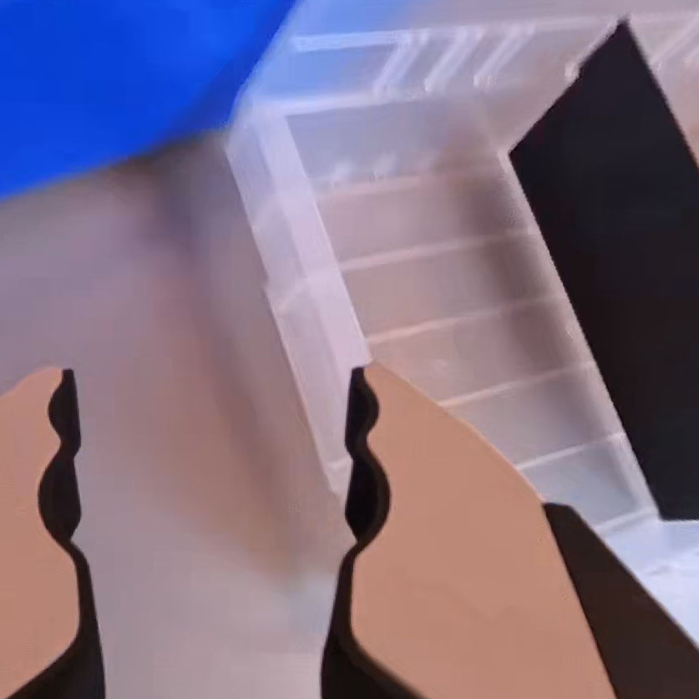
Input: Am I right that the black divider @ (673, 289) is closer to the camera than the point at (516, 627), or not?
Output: No.
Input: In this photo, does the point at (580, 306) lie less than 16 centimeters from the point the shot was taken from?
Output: No.
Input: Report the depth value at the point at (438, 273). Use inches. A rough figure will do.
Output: 13
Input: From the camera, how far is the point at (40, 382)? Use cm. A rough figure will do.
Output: 11
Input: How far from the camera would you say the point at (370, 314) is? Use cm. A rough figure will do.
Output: 30
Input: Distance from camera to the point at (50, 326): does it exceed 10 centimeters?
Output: Yes.
